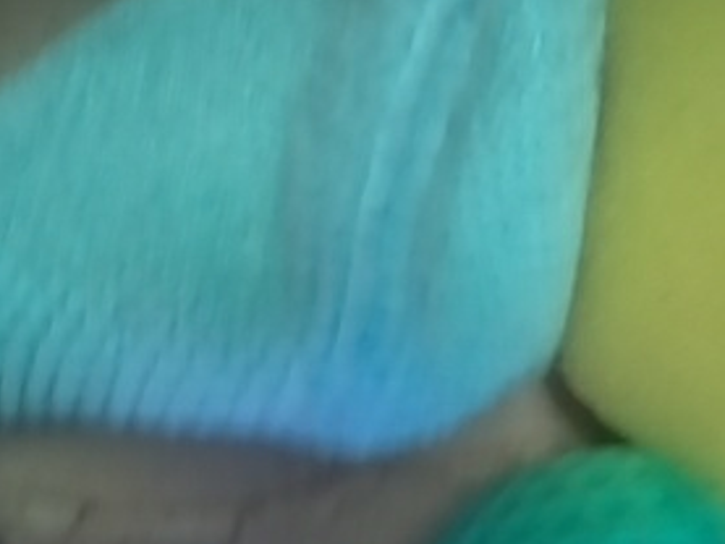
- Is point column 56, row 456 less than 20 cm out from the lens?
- yes
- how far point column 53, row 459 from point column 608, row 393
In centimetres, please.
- roughly 5.5 cm
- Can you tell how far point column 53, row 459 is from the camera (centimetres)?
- Approximately 8.6 cm.
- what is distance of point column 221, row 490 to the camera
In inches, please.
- Estimated at 3.4 in.
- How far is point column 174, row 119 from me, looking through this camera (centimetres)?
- Somewhere near 6.3 cm.
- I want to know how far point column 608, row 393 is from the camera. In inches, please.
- It's 3.2 in away.
